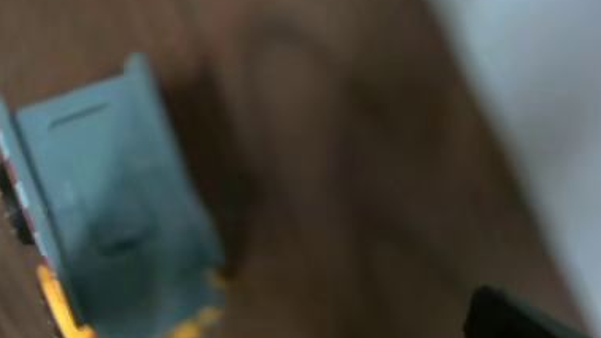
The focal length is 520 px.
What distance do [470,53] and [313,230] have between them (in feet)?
0.421

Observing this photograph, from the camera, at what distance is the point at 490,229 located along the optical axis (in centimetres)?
31.1

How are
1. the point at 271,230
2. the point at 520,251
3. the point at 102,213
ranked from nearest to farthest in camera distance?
1. the point at 102,213
2. the point at 271,230
3. the point at 520,251

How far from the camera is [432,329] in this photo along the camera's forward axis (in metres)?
0.291

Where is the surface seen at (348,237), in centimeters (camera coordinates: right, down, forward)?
(2.2, 3.3, 26.6)

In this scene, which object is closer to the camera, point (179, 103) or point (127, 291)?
point (127, 291)

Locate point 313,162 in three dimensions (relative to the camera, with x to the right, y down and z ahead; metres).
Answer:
(0.005, -0.003, 0.256)

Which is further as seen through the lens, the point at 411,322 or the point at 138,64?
the point at 411,322

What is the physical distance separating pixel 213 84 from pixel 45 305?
117mm

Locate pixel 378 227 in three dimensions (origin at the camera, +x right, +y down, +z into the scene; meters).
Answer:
(0.038, 0.029, 0.274)

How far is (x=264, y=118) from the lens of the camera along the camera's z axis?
243mm

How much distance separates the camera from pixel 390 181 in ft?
0.912

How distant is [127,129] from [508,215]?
240 millimetres

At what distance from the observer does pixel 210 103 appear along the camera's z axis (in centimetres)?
23.0

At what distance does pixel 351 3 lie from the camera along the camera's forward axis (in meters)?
0.266

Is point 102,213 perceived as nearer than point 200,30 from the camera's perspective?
Yes

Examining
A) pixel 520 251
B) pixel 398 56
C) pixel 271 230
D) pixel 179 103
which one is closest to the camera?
pixel 179 103

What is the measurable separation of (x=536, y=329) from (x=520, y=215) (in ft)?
0.836

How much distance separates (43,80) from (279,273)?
137 millimetres

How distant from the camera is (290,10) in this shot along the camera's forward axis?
0.249 metres

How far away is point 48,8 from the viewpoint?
195 mm

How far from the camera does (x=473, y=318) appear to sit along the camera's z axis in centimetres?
10.2

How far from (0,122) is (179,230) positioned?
0.199 ft
